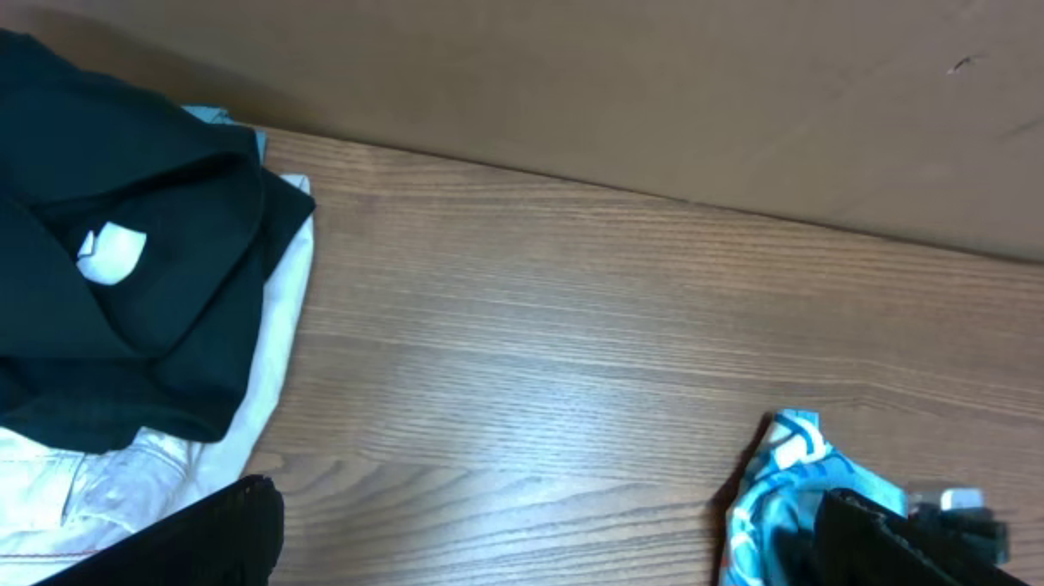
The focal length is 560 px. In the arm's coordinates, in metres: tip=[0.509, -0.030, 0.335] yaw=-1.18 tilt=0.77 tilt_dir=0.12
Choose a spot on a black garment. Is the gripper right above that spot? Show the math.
Black garment: pixel (122, 274)
Where the gripper would land: (435, 480)
Error right in the image ≈ -0.169 m
Error up in the image ≈ 0.101 m
Image right, in the arm's axes = (cos(yaw), sin(yaw)) = (cos(-1.18), sin(-1.18)) = (0.381, -0.925)
Image up, in the arm's axes = (-sin(yaw), cos(yaw)) = (0.925, 0.381)
Move = error right × image right + error up × image up = -0.169 × (0.381, -0.925) + 0.101 × (0.925, 0.381) = (0.029, 0.195) m
Target = tip + move = (0.509, -0.030) + (0.029, 0.195) = (0.538, 0.165) m
Distance to move = √(0.029² + 0.195²) = 0.197 m
Lined up (within 0.02 m)? 0.197 ≥ 0.02, so no
